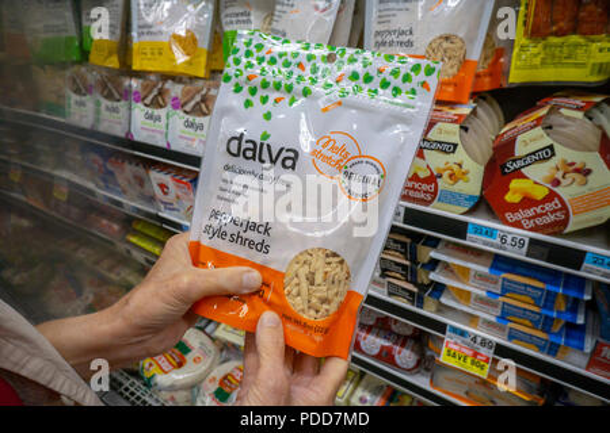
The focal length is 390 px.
point (256, 99) to the plastic package of cheese shreds at pixel (288, 169) straight line: 0.062 m.
lens-to-plastic package of cheese shreds at pixel (288, 169) distance: 0.288 m.
range to point (343, 348): 0.286 m.
point (297, 292) distance from viewpoint: 0.286 m.
measured distance point (297, 292) to point (343, 348): 0.053 m.
lens-to-point (12, 325) distance: 0.260 m.
